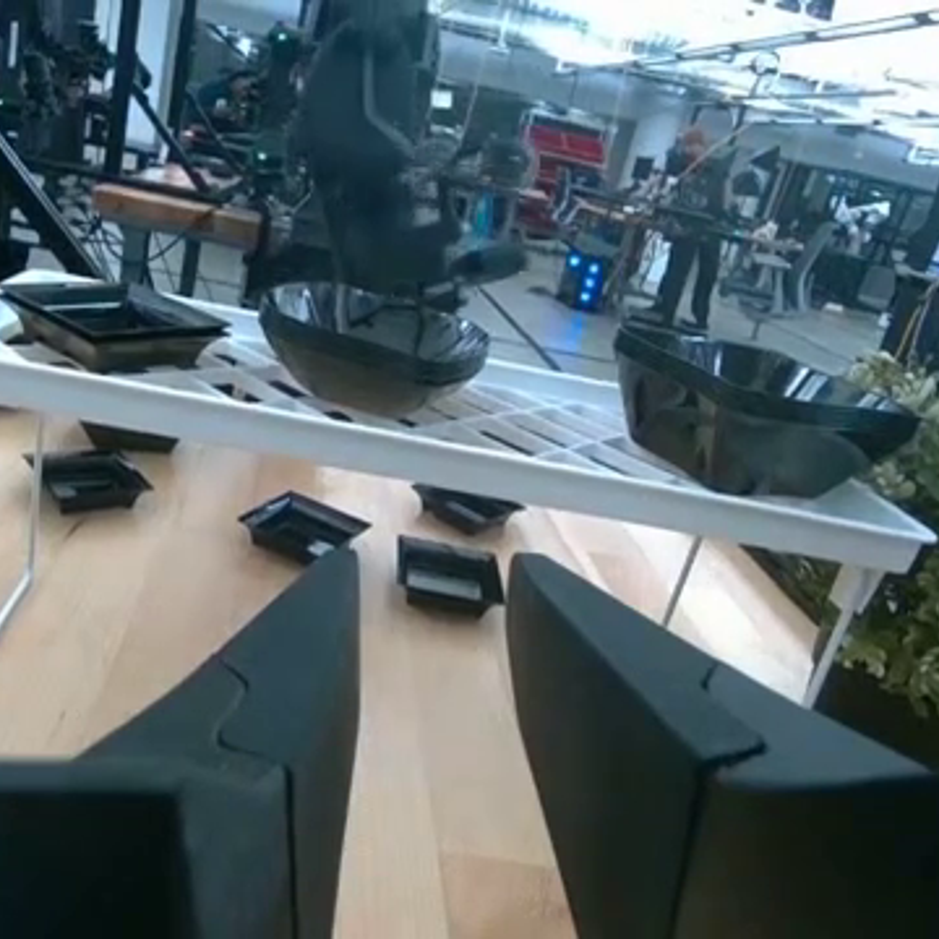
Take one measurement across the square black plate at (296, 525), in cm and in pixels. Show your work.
Real size ≈ 5.8 cm
Edge pixels: (250, 508), (340, 544)
Size in pixels = √((340 - 250)² + (544 - 508)²) = 97 px
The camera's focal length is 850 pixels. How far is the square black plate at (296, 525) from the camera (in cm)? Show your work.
Distance from the camera = focal length · real size / size in pixels = 850 · 5.8 / 97 = 50.8 cm
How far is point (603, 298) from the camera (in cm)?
415.4
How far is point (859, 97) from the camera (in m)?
3.88
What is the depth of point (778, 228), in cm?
403.7
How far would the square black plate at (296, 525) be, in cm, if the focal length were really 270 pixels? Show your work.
Distance from the camera = focal length · real size / size in pixels = 270 · 5.8 / 97 = 16.1 cm
